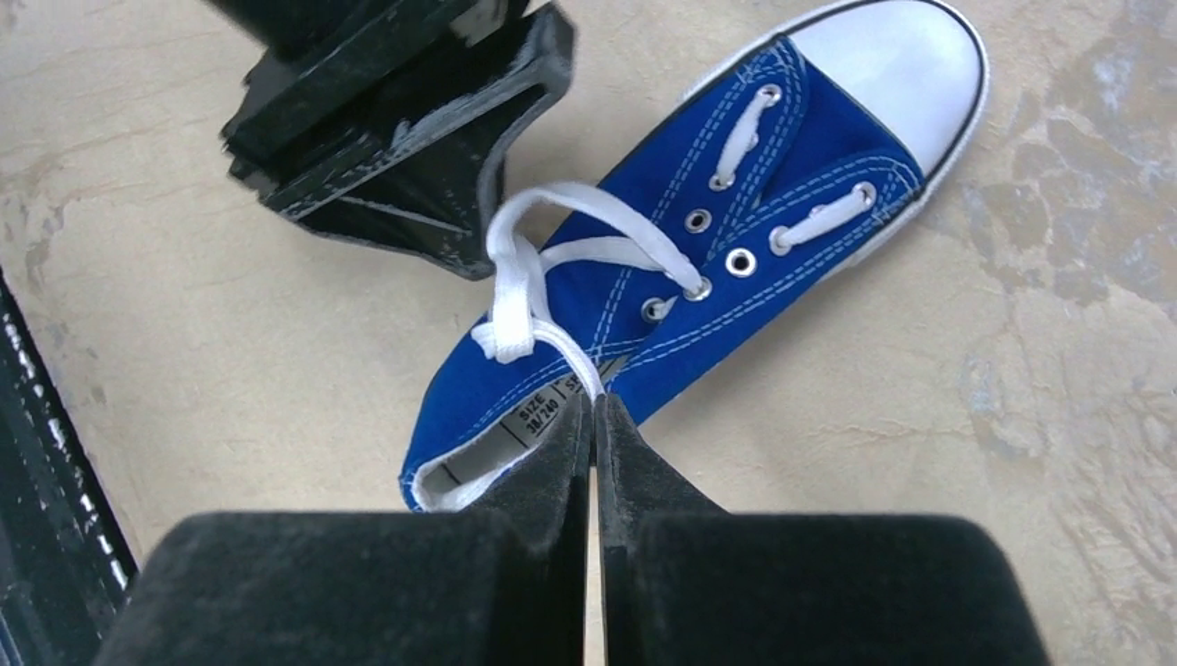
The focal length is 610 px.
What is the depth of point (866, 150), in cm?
19.7
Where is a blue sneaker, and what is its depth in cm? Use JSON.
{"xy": [798, 158], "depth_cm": 20.5}
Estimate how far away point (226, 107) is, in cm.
27.4
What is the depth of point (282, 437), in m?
0.265
